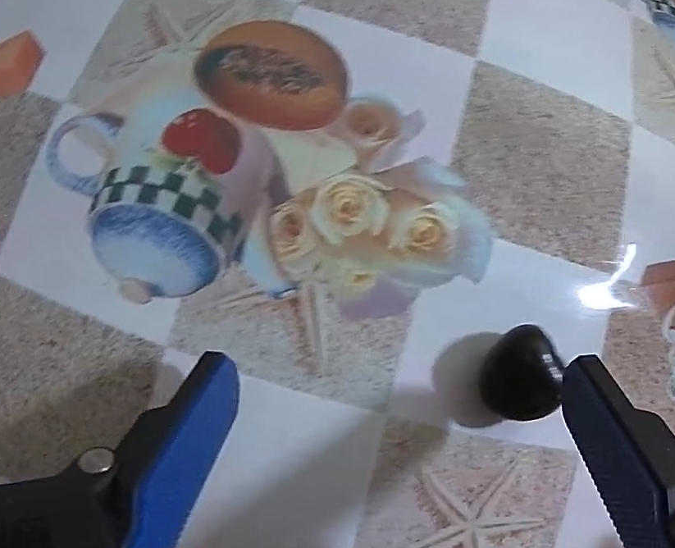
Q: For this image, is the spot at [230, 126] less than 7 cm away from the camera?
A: no
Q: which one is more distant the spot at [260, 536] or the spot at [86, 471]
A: the spot at [260, 536]
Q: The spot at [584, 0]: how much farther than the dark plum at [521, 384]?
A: approximately 4.2 cm
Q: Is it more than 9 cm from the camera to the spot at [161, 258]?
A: yes
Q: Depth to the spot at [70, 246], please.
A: approximately 14.1 cm
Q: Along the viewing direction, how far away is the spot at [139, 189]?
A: approximately 14.5 cm
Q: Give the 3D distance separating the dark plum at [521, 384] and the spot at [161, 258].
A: approximately 10.8 cm
